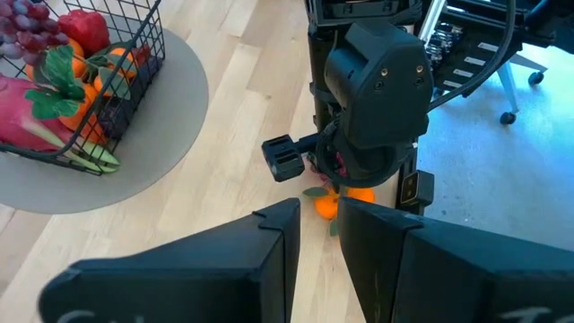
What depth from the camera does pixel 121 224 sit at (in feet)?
1.325

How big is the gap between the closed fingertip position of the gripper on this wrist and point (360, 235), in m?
0.034

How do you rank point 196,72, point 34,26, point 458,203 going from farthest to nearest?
1. point 458,203
2. point 196,72
3. point 34,26

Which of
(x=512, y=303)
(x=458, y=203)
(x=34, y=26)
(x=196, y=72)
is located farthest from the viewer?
(x=458, y=203)

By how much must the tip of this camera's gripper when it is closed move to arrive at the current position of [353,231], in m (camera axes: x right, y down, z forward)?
(0.008, -0.001, -0.029)

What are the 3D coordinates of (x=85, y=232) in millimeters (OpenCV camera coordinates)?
(-280, 94, 395)

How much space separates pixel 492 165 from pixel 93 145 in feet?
5.721

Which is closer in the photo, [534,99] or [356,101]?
[356,101]

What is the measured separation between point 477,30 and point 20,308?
0.953m

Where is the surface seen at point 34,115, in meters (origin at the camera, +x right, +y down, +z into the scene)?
(-0.232, -0.044, 0.261)

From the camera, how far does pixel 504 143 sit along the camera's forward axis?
1.587 meters

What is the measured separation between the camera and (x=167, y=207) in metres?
0.420

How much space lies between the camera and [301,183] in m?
0.455

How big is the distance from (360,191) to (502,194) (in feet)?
4.651

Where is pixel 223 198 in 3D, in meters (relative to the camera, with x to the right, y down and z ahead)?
(-0.098, 0.051, 0.433)

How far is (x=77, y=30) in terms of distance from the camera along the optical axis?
17.45 inches

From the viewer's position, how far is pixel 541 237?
1367mm

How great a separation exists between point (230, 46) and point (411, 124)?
0.445 metres

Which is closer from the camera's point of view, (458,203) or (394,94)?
(394,94)

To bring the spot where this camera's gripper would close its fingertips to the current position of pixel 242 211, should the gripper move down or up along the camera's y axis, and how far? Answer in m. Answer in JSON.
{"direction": "down", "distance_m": 0.050}

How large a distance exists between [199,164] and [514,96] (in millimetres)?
1961

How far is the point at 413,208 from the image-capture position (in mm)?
422

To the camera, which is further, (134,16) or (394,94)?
(134,16)

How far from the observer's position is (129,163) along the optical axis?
441 mm

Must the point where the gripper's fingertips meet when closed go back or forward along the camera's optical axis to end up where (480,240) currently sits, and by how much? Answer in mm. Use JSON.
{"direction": "back", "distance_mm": 56}

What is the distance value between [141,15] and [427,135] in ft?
4.686

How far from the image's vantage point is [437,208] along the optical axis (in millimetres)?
1371
